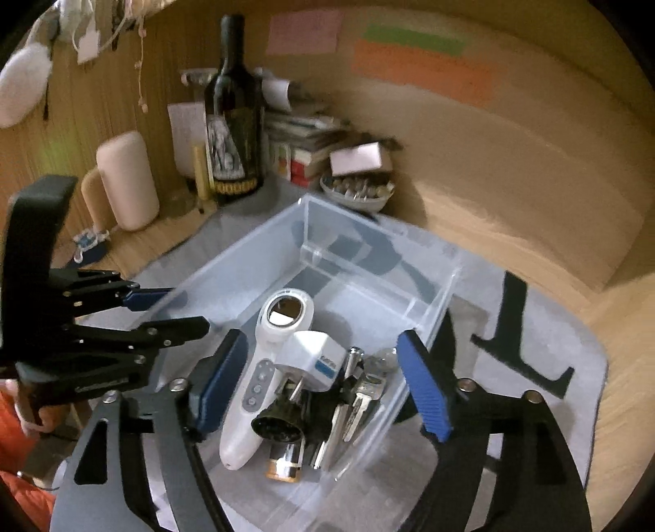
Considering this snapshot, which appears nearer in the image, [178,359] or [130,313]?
[178,359]

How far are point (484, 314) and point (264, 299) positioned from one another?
9.72 inches

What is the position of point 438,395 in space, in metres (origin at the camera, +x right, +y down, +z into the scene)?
(0.038, 0.040, 0.068)

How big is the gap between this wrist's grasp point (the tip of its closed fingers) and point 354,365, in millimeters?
73

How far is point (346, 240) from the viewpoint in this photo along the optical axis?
245 millimetres

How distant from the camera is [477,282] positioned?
278 mm

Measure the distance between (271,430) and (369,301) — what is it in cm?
15.6

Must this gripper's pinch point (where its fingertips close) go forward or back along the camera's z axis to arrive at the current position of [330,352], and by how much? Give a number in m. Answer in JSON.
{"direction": "forward", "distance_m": 0.021}

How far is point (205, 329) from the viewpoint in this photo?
0.549 feet

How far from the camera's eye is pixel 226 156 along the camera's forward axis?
27.5 centimetres

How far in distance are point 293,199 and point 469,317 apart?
27.2cm

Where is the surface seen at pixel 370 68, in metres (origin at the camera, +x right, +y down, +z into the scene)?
(0.072, -0.298, 0.277)

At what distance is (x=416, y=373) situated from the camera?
8.9 centimetres

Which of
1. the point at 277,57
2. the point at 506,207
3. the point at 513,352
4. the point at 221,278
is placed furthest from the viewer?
the point at 277,57

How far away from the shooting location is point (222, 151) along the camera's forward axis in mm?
270

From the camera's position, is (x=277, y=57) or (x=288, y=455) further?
(x=277, y=57)

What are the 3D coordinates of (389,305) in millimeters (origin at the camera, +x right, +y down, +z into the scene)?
(69, 34, 248)

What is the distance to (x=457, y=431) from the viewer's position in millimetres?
52

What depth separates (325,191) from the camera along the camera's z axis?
0.34 metres

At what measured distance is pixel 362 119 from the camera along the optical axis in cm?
33.9

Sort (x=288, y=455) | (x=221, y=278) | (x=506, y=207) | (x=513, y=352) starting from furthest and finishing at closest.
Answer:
(x=506, y=207) > (x=513, y=352) > (x=221, y=278) > (x=288, y=455)

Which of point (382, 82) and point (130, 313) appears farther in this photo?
point (382, 82)

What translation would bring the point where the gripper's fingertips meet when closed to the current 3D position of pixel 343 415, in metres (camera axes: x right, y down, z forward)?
(0.015, 0.068, 0.034)

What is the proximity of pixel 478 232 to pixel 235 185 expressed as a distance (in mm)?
362

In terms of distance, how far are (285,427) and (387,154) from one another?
35.2cm

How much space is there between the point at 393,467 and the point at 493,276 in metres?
0.27

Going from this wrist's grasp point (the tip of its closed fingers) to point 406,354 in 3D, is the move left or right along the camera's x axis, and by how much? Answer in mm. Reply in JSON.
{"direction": "right", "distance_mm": 36}
